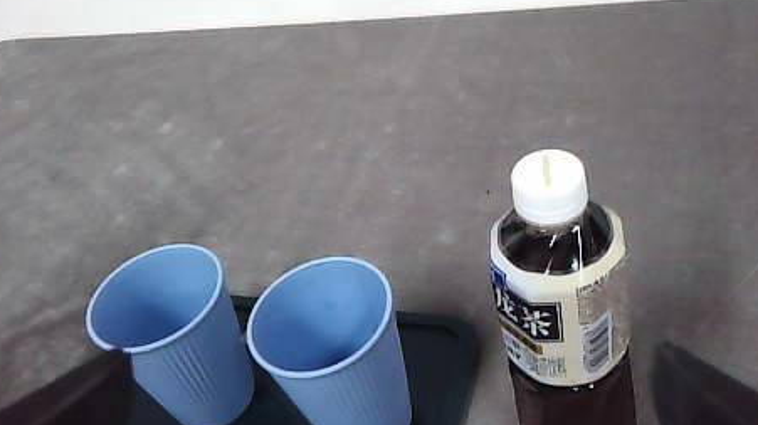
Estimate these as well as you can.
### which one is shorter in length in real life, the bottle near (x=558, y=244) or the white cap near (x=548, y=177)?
white cap

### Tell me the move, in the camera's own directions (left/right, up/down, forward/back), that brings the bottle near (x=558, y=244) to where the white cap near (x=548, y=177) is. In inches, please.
0.2 to the left / 1.1 up / 0.2 back

